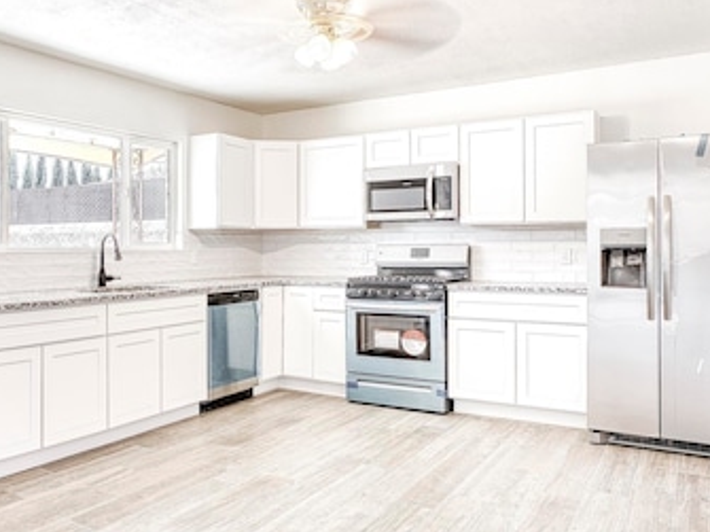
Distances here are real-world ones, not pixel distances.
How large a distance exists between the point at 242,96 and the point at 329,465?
318 centimetres

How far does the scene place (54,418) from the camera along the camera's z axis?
3605 mm

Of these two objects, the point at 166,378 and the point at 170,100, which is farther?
the point at 170,100

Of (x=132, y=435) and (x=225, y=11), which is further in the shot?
(x=132, y=435)

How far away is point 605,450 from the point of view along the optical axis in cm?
449

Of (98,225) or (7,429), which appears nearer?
(7,429)

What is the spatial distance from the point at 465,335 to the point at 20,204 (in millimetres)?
3133

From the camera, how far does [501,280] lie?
5.56 m

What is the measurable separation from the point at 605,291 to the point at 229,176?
2.86 metres

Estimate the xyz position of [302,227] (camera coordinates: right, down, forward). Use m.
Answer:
(-0.47, -0.33, 6.03)

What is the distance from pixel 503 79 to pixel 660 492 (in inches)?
119

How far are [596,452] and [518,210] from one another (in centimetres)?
167

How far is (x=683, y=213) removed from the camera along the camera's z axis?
437cm

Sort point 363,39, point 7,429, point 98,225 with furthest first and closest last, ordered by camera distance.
point 98,225, point 363,39, point 7,429

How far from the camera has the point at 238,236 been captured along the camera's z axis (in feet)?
20.5

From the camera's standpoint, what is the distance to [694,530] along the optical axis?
10.8 feet

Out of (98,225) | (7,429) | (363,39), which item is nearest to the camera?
(7,429)

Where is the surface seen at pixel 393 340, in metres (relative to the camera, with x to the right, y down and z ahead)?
(0.25, 0.53, 5.29)

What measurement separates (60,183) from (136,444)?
1797 millimetres

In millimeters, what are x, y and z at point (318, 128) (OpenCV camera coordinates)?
(-344, -1258, 6347)

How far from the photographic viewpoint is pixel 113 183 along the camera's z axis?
495 centimetres

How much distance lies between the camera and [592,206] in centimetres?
458

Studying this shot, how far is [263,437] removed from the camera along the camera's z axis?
438 cm
